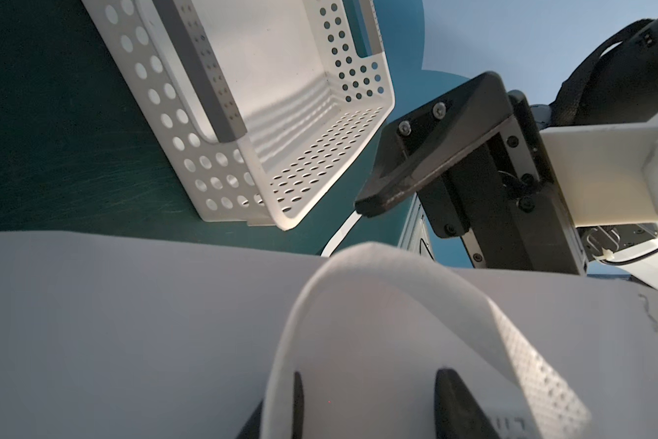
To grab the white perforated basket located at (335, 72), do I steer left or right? left
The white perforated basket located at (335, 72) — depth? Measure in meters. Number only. 0.432
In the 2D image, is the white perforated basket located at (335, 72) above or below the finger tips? above
